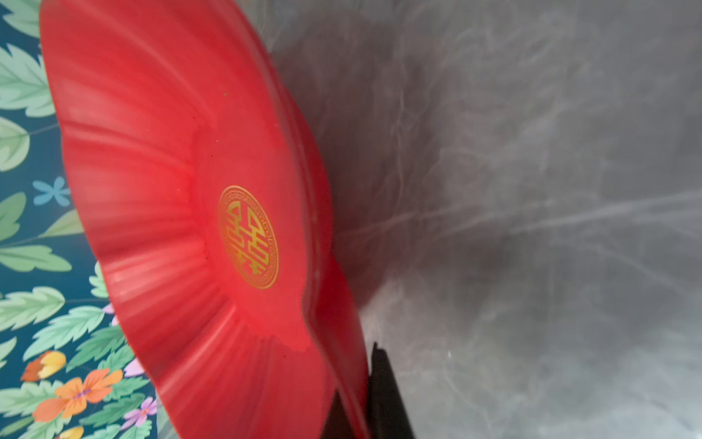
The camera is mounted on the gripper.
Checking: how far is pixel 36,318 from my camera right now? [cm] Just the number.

31.8

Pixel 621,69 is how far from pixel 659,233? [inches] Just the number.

1.5

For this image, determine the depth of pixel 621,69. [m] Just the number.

0.062

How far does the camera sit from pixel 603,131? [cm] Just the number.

6.7

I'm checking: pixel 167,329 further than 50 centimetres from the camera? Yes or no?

no

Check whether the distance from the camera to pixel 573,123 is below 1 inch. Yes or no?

no

